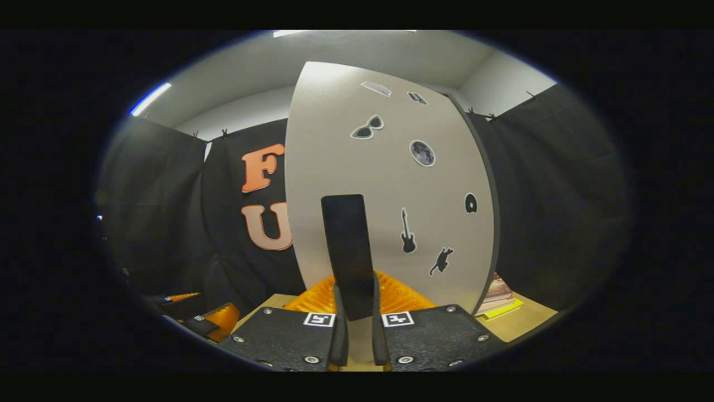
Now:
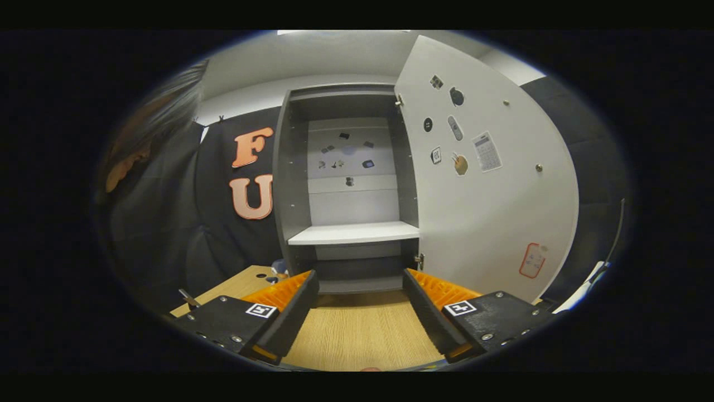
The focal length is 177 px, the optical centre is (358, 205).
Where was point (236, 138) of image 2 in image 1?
[244, 157]
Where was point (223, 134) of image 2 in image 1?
[228, 151]
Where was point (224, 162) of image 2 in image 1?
[233, 185]
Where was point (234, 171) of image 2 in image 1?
[245, 197]
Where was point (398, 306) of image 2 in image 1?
hidden
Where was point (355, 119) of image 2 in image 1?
hidden
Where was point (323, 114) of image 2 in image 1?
hidden
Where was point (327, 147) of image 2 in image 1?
hidden
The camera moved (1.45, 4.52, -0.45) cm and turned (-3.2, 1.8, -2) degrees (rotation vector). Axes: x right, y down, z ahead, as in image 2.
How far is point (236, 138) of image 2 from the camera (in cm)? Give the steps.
Same point in image 1: (244, 157)
Lens distortion: too large to triangulate
Estimated depth ~ 45.3 cm
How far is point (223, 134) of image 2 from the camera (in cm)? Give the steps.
Same point in image 1: (228, 151)
Lens distortion: too large to triangulate
Estimated depth ~ 43.2 cm
